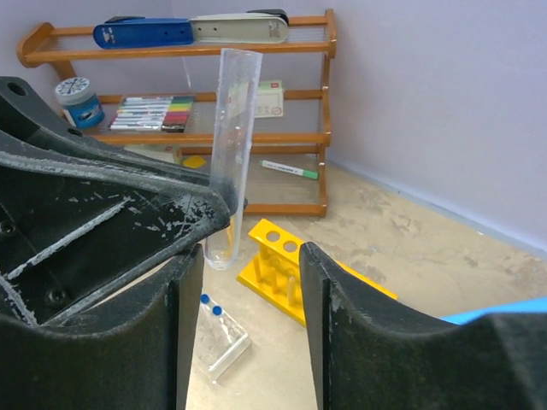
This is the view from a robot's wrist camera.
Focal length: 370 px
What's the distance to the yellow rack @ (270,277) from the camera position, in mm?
599 millimetres.

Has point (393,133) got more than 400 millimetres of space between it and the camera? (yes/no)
Yes.

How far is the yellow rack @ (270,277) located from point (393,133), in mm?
339 millimetres.

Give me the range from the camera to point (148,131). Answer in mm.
629 millimetres.

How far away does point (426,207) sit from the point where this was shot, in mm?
711 millimetres.

